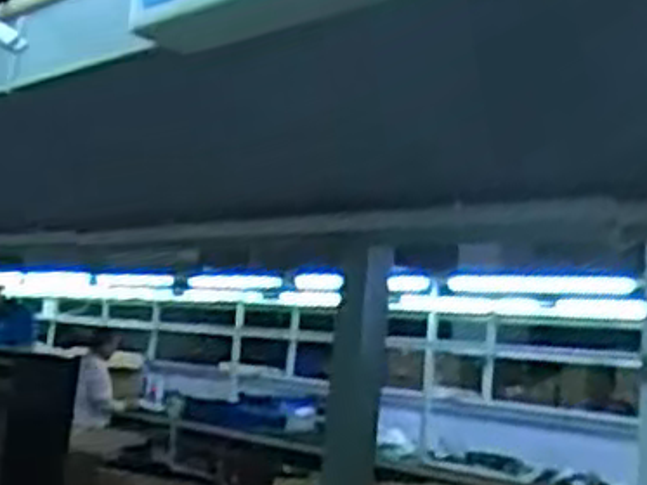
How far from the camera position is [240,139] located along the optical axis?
88.6 centimetres

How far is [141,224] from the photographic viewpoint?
50.93 inches

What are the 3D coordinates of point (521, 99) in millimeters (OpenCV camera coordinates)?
(147, -107, 845)

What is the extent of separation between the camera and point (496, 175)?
3.099ft

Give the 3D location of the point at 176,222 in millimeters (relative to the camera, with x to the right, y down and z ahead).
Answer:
(-170, -23, 1275)

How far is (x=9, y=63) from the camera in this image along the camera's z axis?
54.8cm

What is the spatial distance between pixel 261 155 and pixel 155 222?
38.7 centimetres

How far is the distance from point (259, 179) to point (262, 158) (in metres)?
0.060

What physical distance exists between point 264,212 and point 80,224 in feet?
1.137

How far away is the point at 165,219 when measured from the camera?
1.263m

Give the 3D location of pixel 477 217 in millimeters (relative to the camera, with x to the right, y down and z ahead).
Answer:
(130, -22, 962)

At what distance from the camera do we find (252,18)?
391mm

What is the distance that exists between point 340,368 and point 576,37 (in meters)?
0.517

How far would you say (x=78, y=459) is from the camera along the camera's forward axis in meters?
2.509

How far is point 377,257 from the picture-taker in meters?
1.101

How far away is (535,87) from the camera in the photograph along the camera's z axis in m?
0.825

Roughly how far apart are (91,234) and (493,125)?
0.661m
